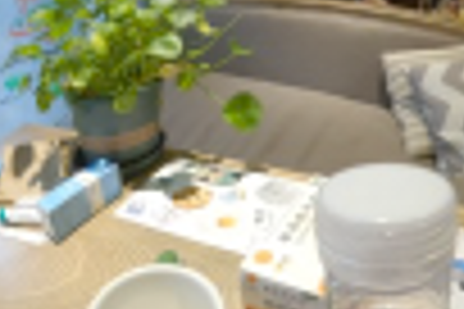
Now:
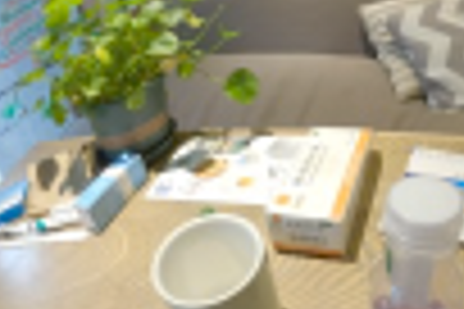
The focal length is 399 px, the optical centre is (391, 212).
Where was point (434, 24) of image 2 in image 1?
[456, 84]
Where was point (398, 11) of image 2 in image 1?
[421, 64]
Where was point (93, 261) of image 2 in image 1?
[44, 272]
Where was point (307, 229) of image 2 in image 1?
[285, 298]
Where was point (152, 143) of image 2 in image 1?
[135, 154]
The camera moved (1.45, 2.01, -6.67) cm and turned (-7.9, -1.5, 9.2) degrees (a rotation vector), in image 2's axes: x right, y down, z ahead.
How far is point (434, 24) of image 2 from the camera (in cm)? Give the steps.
Same point in image 1: (456, 84)
Lens distortion: too large to triangulate
Depth: about 108.8 cm
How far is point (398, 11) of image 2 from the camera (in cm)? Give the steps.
Same point in image 1: (421, 64)
Lens distortion: too large to triangulate
Depth: about 115.3 cm
